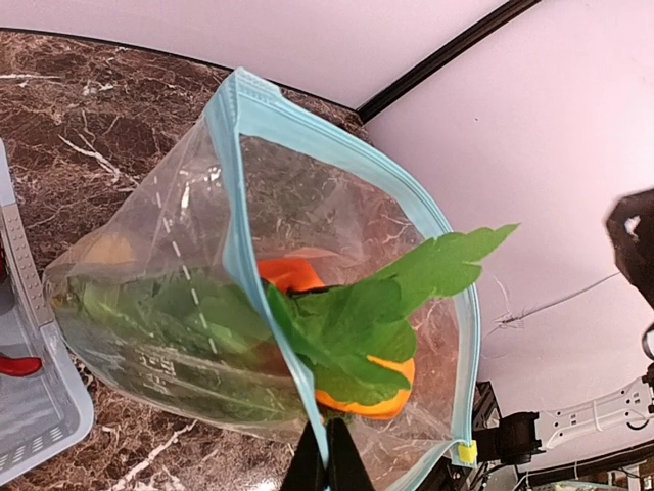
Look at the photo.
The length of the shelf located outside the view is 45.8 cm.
Q1. Say how much deeper the surface at column 109, row 428 sits than the teal zipper strip at column 245, row 268.
A1. about 15 cm

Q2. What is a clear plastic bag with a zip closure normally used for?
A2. Storing food or small items.

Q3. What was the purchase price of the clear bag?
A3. The photo cannot tell.

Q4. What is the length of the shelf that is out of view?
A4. The shelf is 45.8 cm long.

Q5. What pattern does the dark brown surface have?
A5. A marbled pattern with pale veins.

